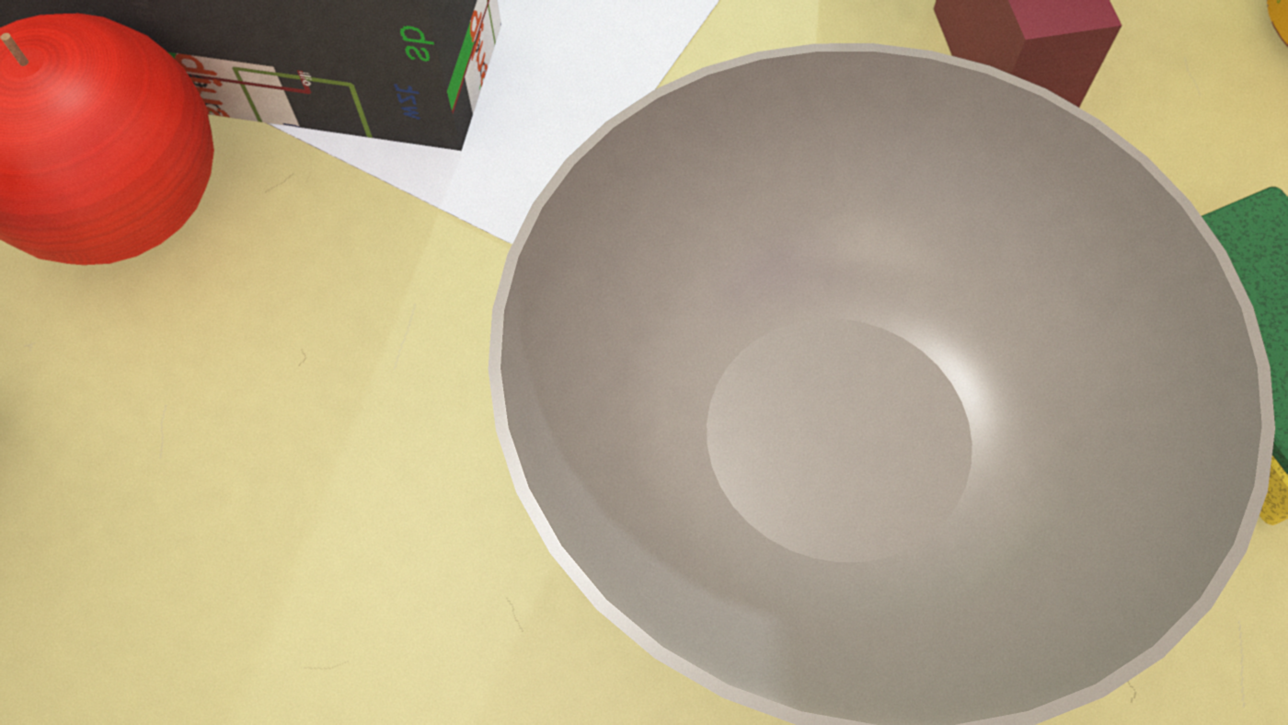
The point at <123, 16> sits 35.0 centimetres from the camera.
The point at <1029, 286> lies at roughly 33.3 centimetres from the camera.
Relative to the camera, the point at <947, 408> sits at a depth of 33.4 centimetres.
